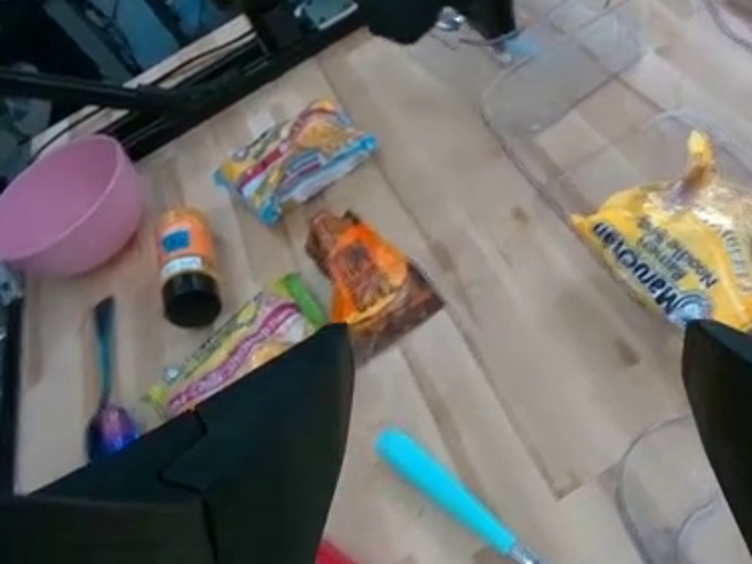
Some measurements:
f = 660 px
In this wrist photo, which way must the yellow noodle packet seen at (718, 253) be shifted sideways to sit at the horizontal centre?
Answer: left
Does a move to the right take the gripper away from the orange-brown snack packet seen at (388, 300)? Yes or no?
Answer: yes
